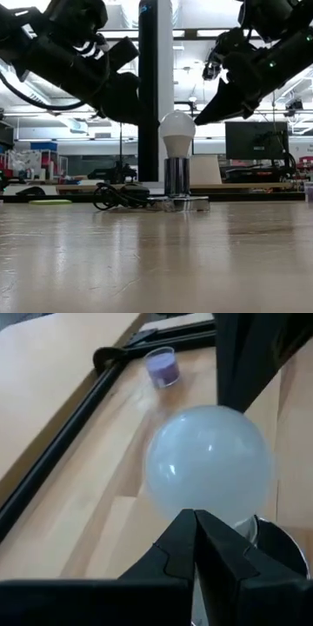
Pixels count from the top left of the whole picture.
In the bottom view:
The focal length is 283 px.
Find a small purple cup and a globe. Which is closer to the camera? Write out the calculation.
Small purple cup: at (160, 367), depth: about 43.2 cm
Globe: at (210, 461), depth: about 12.1 cm
Compare the depths: 12.1 < 43.2
Closer to the camera: globe
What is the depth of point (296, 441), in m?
0.29
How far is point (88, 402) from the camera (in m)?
0.46
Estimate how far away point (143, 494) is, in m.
0.31
